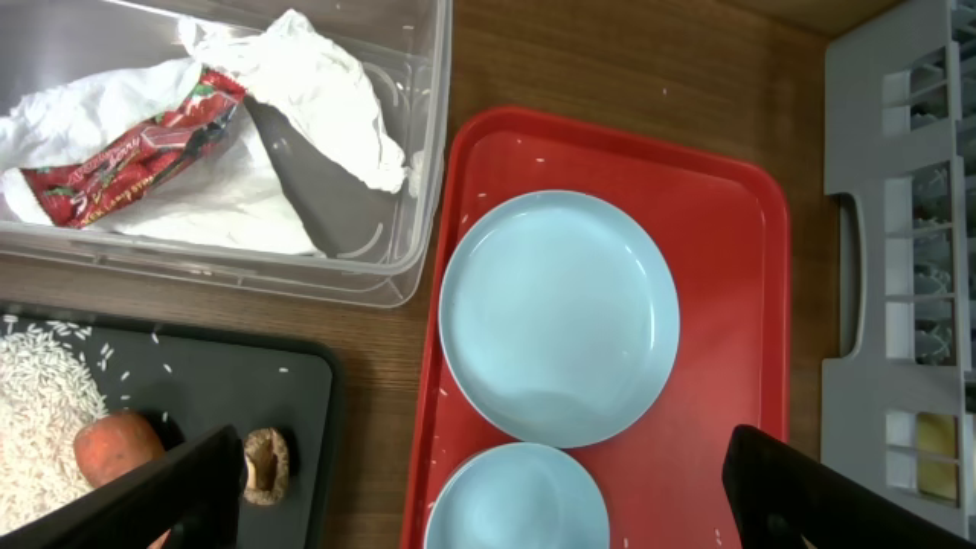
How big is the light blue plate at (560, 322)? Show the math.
Actual size ≈ 18.4 cm
Opposite edges: (536, 441), (583, 194)
Apparent size = √((583 − 536)² + (441 − 194)²) = 251 px
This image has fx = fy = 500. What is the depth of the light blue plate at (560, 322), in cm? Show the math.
Distance = focal length × actual size ÷ apparent size = 500 × 18.4 ÷ 251 = 36.7 cm
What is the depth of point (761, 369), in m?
0.415
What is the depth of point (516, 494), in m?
0.342
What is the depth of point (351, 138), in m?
0.329
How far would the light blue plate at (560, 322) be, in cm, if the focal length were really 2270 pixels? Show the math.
Distance = focal length × actual size ÷ apparent size = 2270 × 18.4 ÷ 251 = 166.4 cm
